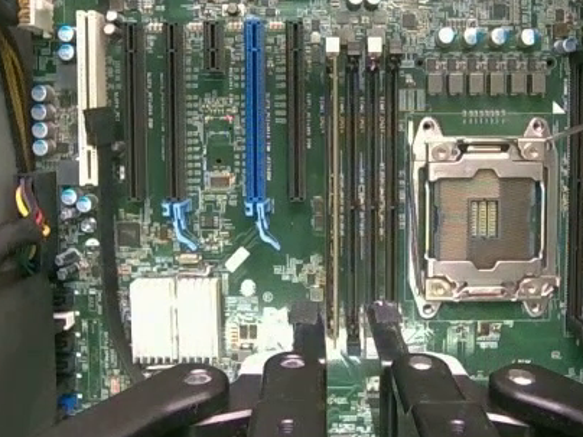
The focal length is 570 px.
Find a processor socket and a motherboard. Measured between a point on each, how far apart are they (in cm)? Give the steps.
Processor socket: pixel (487, 218), depth: about 28.9 cm
Motherboard: pixel (215, 9), depth: about 28.9 cm
Difference in the image plane: about 17.4 cm
Depth difference = 28.9 - 28.9 = 0.0 cm
Distance = sqrt(difference in the image plane^2 + depth difference^2) = sqrt(17.4^2 + 0.0^2) = 17.4 cm
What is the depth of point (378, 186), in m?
0.290
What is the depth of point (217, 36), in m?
0.280
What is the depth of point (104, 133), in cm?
27.2
